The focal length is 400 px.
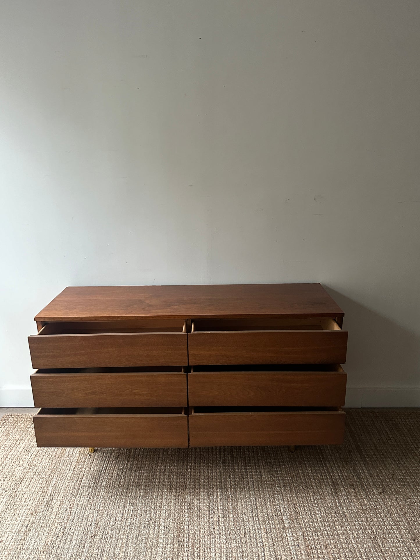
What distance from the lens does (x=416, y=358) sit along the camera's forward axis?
2043 mm

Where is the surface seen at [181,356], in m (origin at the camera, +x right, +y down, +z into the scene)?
(-0.11, 0.30, 1.55)

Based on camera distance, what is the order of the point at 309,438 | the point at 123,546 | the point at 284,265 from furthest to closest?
the point at 284,265 → the point at 309,438 → the point at 123,546

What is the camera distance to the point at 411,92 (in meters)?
1.69

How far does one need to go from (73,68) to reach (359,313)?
1687 millimetres

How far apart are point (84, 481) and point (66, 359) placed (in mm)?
523

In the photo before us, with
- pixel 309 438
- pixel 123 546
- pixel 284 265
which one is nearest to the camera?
pixel 123 546

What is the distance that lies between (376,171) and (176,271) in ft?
3.29

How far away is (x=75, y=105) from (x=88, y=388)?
46.4 inches

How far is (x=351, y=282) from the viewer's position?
1.92 meters

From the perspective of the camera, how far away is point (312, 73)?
1679 mm

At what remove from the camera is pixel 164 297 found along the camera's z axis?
1.74m

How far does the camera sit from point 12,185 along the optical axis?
1800 mm

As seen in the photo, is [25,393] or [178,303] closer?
[178,303]

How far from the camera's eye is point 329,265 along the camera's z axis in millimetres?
1901

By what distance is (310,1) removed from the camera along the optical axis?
161 centimetres

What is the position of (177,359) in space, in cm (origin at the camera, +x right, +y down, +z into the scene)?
(-13, 30, 155)

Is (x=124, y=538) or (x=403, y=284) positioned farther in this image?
(x=403, y=284)

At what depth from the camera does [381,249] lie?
1878 mm

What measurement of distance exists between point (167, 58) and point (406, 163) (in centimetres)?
112

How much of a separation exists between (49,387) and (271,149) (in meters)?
1.34

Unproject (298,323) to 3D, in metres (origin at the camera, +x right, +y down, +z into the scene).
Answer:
(0.40, 0.19, 1.82)

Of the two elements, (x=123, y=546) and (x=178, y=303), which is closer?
(x=123, y=546)
